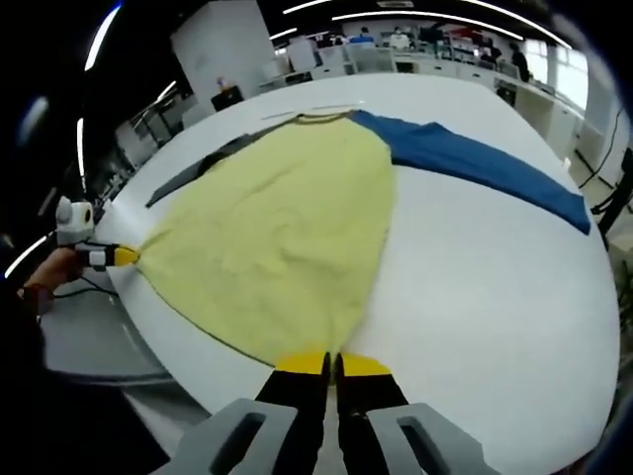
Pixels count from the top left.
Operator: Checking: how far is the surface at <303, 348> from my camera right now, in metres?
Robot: Approximately 0.13 metres
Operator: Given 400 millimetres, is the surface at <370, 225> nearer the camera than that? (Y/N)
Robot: Y
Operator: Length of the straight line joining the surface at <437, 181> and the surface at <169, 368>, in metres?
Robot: Approximately 0.34 metres
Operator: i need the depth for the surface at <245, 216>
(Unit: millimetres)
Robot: Approximately 227 millimetres
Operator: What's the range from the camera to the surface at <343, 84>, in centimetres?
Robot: Approximately 57 centimetres
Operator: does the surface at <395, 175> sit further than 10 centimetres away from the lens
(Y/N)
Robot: Y
